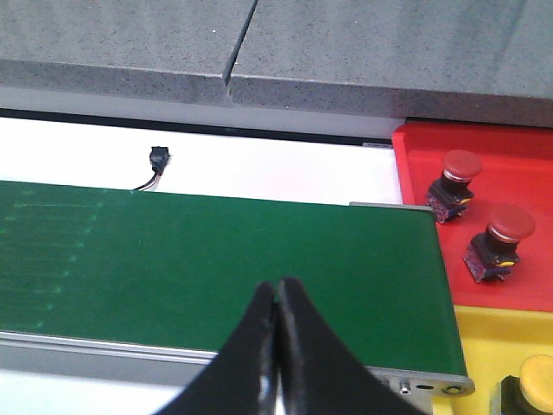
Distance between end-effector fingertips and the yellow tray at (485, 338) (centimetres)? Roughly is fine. 33 cm
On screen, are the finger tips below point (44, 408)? no
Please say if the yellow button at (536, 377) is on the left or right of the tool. right
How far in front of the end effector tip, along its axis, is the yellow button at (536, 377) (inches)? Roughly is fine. 5 in
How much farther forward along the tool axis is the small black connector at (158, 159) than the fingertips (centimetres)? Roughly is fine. 40 cm
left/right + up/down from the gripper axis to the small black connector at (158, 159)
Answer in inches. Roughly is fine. 6 in left, 3 in down
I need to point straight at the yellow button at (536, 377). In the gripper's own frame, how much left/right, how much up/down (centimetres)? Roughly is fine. 17 cm right, 14 cm down
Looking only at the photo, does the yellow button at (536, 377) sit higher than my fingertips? no
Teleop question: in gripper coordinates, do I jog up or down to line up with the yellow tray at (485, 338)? down
